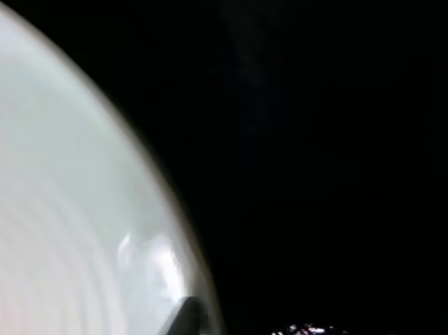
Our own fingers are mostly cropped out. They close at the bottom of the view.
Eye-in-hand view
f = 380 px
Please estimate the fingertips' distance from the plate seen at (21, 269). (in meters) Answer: 0.064
